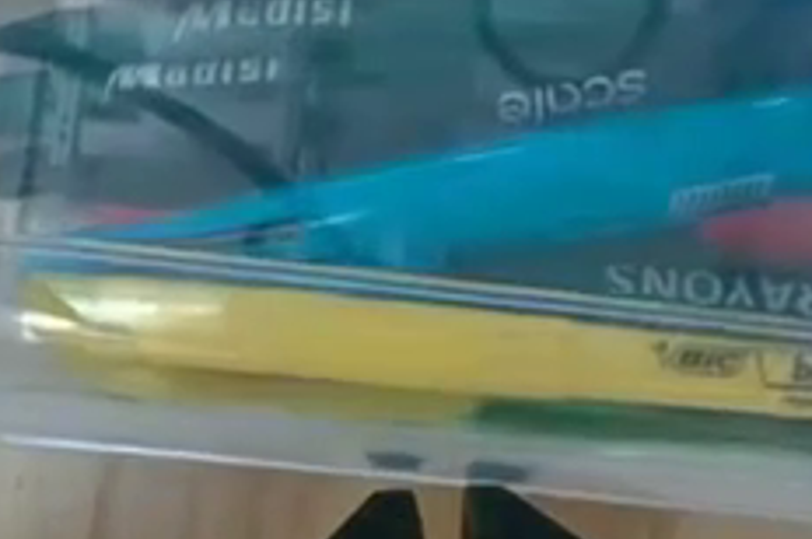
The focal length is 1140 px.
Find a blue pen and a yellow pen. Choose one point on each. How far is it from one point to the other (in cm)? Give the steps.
Blue pen: at (750, 148), depth ≈ 13.6 cm
Yellow pen: at (617, 355), depth ≈ 13.6 cm
Gap across the image ≈ 3.0 cm
Depth gap = 13.6 - 13.6 = 0.0 cm
Straight-line distance = √(gap across the image² + depth gap²) = √(3.0² + 0.0²) = 3.0 cm
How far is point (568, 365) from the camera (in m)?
0.136
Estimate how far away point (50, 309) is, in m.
0.132
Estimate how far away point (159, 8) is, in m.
0.141
